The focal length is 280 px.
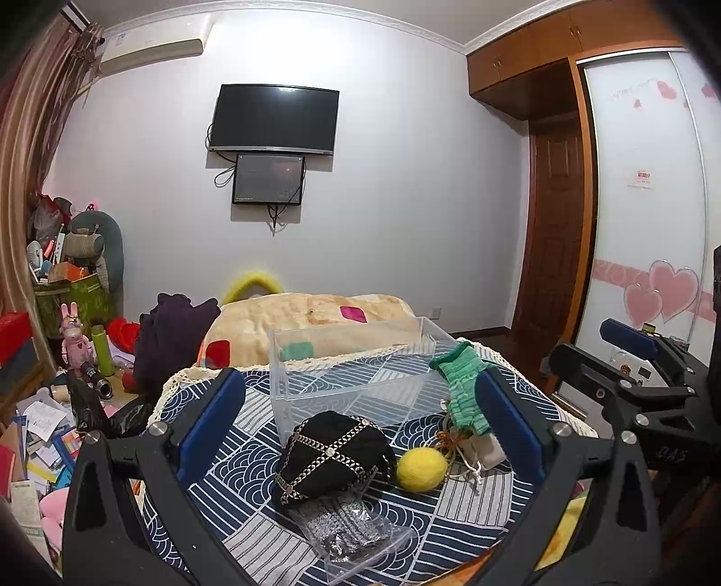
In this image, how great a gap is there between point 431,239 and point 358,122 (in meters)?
0.936

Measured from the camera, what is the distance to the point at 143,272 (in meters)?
1.296

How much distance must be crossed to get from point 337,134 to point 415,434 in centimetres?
165.7

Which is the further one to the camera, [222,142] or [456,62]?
[456,62]

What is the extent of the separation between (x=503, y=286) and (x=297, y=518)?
2.465m

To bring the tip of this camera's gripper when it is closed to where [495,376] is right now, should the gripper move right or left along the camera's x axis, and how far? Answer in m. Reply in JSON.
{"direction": "right", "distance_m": 0.054}

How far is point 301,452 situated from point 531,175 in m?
2.618

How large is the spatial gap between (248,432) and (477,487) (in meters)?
0.264

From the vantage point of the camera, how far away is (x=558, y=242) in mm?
1771

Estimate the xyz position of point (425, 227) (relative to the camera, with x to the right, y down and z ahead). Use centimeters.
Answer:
(44.2, -44.0, 184.0)

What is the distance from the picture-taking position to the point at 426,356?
18.12 inches

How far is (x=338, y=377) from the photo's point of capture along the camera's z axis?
15.99 inches

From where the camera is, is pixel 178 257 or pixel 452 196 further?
pixel 452 196

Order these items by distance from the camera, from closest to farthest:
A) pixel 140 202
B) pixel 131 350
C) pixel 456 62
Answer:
pixel 131 350 → pixel 140 202 → pixel 456 62

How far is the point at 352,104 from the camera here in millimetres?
1461

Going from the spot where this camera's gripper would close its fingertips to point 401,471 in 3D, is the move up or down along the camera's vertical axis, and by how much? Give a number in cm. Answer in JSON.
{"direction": "down", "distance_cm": 13.2}

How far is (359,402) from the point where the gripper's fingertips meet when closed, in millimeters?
170

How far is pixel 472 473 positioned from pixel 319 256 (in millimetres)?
1535

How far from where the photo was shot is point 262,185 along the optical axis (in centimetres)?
136.6

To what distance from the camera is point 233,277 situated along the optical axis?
1515 mm

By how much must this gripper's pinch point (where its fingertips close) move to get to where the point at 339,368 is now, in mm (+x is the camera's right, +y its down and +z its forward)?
(-35, 88, 300)

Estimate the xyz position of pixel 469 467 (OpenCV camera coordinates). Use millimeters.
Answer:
(109, 177, 223)

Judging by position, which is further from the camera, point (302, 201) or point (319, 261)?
point (319, 261)

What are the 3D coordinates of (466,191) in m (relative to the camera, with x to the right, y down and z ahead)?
(0.788, -0.749, 1.878)

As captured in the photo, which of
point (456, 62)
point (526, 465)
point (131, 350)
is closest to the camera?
point (526, 465)

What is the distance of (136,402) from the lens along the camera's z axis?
0.493 m

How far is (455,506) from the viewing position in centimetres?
19.1
